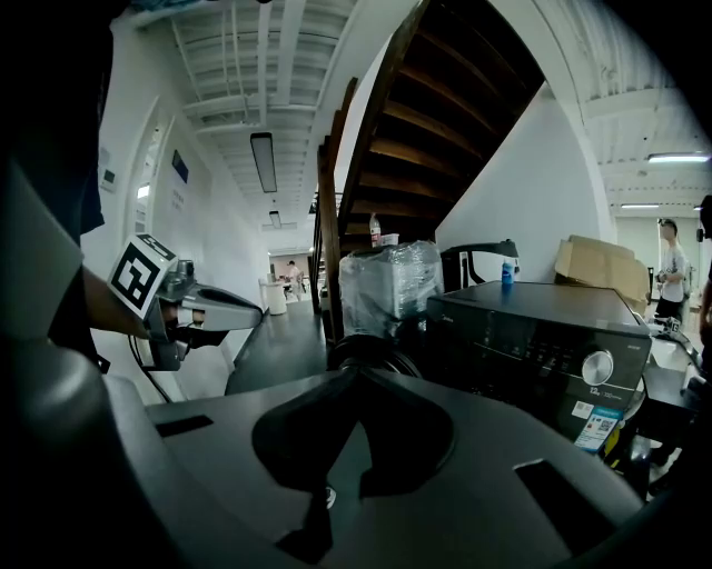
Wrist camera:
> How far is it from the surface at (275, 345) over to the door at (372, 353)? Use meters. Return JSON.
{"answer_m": 2.03}
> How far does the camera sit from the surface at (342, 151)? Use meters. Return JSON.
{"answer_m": 1.33}
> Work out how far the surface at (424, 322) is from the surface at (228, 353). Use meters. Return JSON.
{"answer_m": 1.86}
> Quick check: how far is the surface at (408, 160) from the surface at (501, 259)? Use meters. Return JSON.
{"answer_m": 1.03}
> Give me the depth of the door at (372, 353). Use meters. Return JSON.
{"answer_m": 0.61}
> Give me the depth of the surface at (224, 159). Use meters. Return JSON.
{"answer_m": 1.49}
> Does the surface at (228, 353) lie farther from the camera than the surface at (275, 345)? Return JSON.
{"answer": false}
